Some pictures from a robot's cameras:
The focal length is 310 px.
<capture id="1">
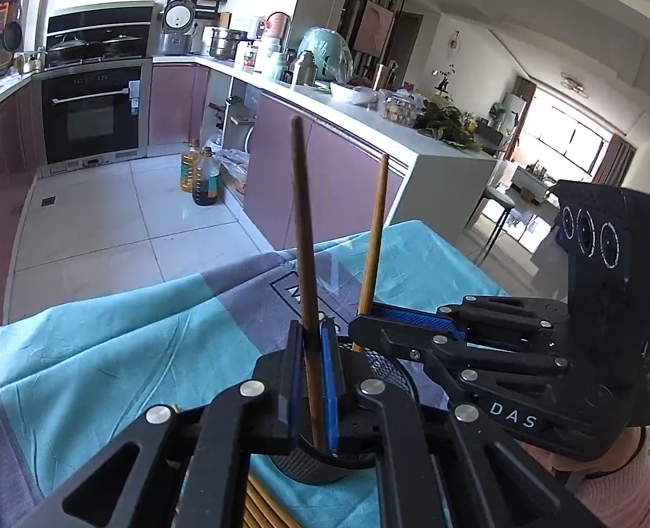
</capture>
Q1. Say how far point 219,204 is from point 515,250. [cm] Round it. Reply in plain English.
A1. In the real scene, point 219,204 and point 515,250 are separated by 303cm, point to point.

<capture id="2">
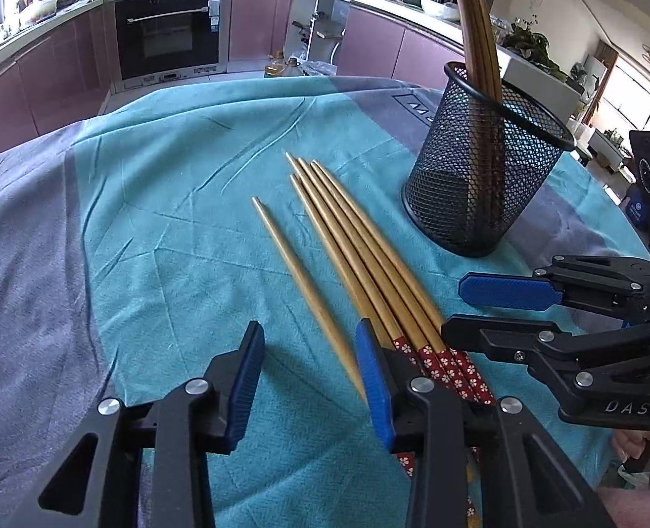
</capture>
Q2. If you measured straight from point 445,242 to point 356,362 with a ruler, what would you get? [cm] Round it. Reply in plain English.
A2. Straight-line distance, point 445,242 to point 356,362: 10cm.

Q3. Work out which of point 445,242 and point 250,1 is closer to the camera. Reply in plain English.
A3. Of point 445,242 and point 250,1, the shallower in depth is point 445,242.

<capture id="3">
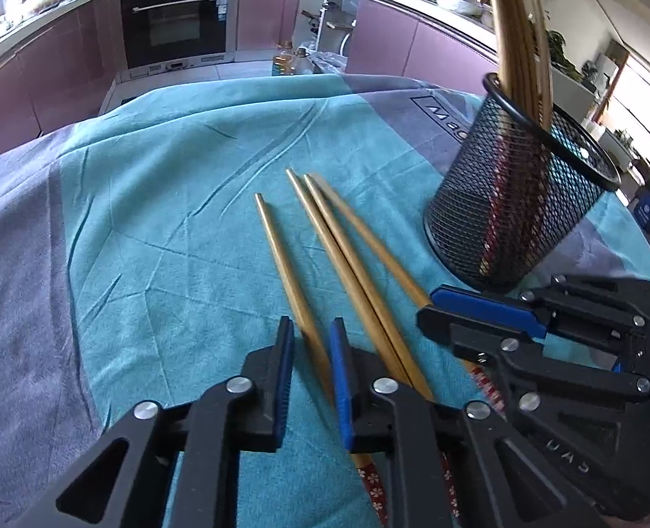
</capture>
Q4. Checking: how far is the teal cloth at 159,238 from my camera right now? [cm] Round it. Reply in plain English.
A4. The depth of the teal cloth at 159,238 is 14cm.

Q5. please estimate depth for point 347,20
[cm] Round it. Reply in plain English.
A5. The camera's distance to point 347,20 comes out to 118cm.

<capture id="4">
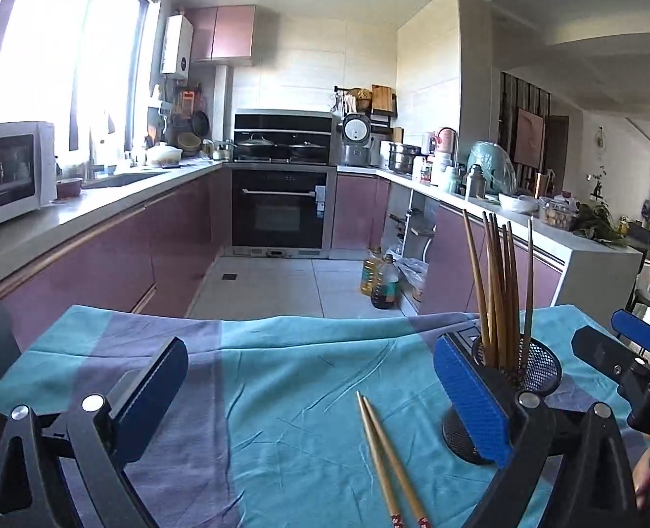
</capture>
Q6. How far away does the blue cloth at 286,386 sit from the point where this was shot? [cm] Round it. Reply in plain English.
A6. The blue cloth at 286,386 has a depth from the camera of 30cm.

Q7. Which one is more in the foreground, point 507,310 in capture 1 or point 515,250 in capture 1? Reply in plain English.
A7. When point 507,310 in capture 1 and point 515,250 in capture 1 are compared by distance to the camera, the closer is point 507,310 in capture 1.

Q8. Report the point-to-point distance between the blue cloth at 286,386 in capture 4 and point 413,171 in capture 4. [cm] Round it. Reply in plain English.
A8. The distance from the blue cloth at 286,386 in capture 4 to point 413,171 in capture 4 is 203cm.

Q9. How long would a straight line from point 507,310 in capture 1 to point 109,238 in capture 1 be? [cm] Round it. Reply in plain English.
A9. distance from point 507,310 in capture 1 to point 109,238 in capture 1 is roughly 167cm

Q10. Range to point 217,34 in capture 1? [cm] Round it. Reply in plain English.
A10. Point 217,34 in capture 1 appears at a camera distance of 150cm.

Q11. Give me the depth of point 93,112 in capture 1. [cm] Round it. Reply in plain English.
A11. Point 93,112 in capture 1 is at a depth of 145cm.

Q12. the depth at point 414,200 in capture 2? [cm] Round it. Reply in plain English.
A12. The estimated depth of point 414,200 in capture 2 from the camera is 19cm.

